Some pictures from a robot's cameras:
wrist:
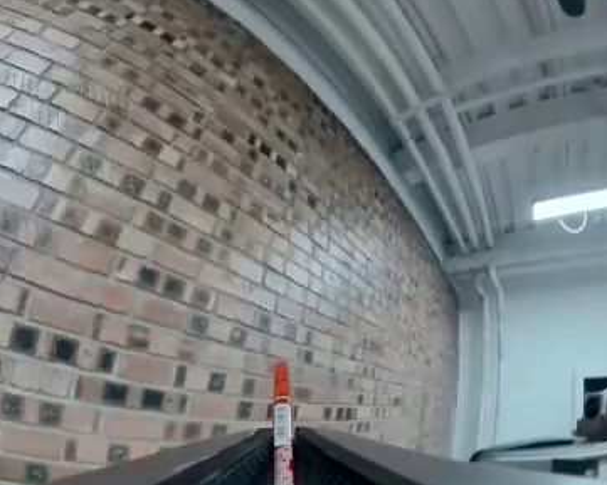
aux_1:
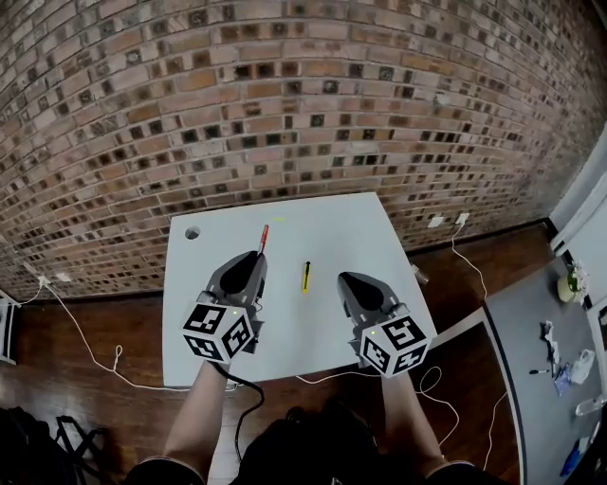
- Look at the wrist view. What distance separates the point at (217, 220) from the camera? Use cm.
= 64.3
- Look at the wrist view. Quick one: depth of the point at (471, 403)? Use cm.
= 218.0
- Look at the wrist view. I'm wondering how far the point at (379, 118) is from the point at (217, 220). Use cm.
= 181.0
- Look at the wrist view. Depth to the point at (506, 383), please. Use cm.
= 201.8
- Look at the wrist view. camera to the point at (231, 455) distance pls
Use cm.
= 6.5
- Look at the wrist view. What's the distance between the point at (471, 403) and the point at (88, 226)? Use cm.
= 340.3
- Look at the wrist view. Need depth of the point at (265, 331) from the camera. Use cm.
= 65.2
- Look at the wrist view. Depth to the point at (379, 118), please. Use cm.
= 197.4
